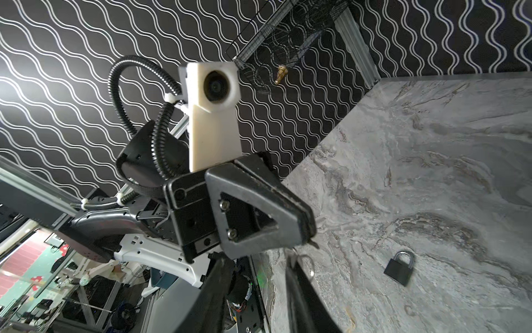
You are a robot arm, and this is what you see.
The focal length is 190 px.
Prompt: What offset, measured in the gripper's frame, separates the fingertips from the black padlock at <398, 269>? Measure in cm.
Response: 24.1cm to the right, 20.5cm down, 13.9cm forward.

